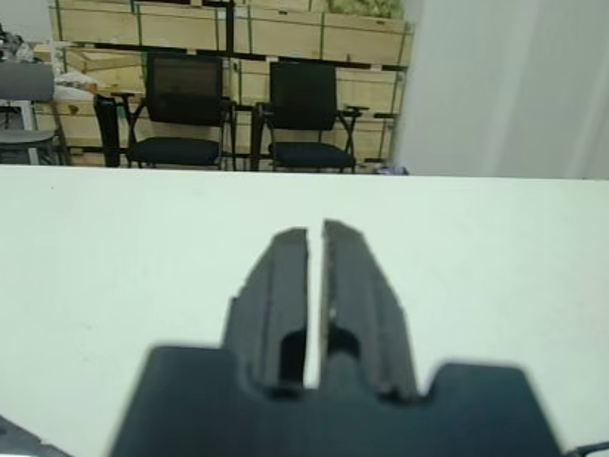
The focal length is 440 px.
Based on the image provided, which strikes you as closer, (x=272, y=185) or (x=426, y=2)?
(x=272, y=185)

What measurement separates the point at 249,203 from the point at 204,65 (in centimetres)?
197.9

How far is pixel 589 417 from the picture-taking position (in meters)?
0.22

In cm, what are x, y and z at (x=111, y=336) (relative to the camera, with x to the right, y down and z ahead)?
(-11.8, 6.6, 26.4)

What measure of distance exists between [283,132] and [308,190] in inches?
77.16

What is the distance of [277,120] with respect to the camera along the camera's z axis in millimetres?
2317

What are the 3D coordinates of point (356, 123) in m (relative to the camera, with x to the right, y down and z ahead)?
(0.304, -0.601, 2.589)

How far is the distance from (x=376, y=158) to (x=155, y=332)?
8.207 ft

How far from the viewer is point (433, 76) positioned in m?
2.39

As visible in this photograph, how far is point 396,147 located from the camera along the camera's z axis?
259.4 cm

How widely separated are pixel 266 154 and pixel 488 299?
7.243 feet

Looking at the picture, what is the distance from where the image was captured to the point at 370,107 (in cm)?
257.6

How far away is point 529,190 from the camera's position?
628 millimetres

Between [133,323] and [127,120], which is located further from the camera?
[127,120]

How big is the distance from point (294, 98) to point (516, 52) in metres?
1.17

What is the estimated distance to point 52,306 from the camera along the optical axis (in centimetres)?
29.0

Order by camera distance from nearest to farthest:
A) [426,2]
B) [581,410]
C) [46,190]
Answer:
1. [581,410]
2. [46,190]
3. [426,2]

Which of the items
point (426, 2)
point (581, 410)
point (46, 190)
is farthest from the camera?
point (426, 2)

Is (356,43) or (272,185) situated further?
(356,43)

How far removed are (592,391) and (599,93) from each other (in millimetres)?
2694

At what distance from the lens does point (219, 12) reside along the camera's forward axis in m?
2.42

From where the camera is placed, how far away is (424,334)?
28.5cm

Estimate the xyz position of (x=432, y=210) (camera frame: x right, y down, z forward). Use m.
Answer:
(0.151, -0.021, 0.516)
